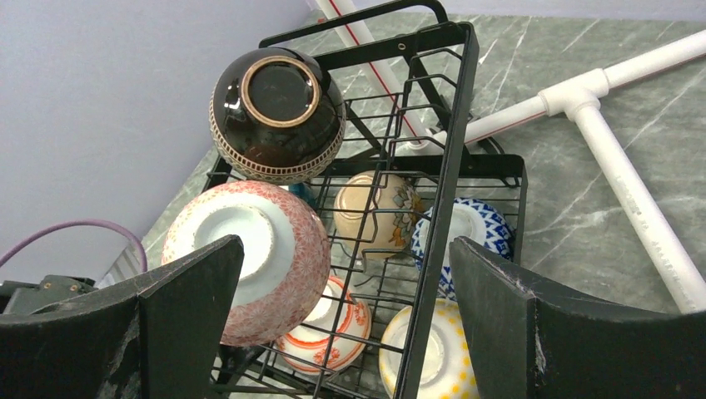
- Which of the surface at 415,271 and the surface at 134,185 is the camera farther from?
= surface at 134,185
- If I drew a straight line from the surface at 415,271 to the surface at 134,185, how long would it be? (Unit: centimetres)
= 63.7
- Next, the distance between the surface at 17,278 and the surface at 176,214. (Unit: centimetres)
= 29.6
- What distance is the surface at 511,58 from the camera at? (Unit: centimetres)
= 52.4
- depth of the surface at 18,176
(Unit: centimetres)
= 62.1
